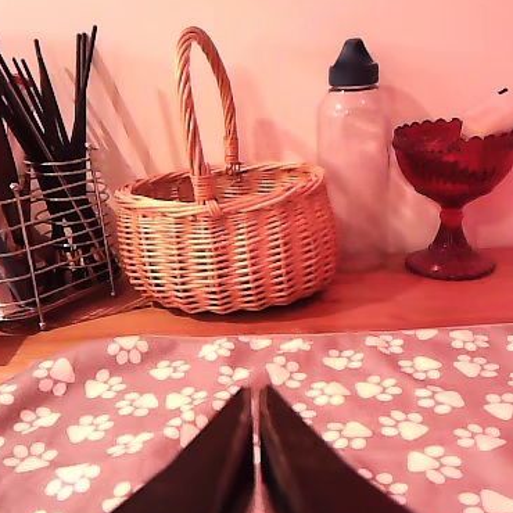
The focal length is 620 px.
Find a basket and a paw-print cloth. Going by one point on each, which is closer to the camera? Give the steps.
Basket: at (232, 237), depth: about 51.3 cm
Paw-print cloth: at (494, 427), depth: about 37.2 cm
Depths: 37.2 < 51.3
Closer: paw-print cloth
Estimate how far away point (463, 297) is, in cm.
53.1
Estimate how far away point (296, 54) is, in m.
0.63
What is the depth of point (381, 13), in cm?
60.9
